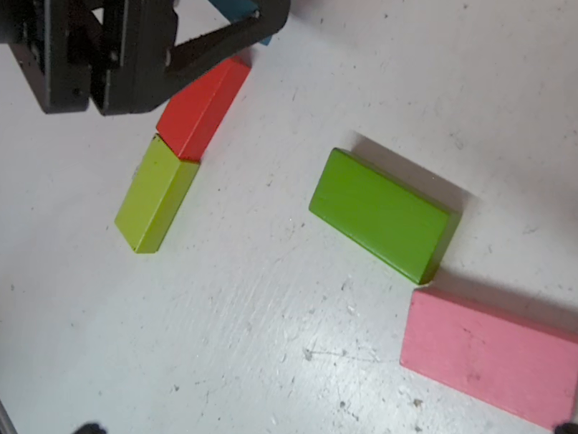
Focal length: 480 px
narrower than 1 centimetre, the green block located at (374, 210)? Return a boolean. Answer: False
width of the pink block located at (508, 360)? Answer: ~3.0 centimetres
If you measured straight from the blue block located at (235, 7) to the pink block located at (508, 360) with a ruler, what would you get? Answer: ~17.3 centimetres
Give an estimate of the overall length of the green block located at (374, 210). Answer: ~6.1 centimetres
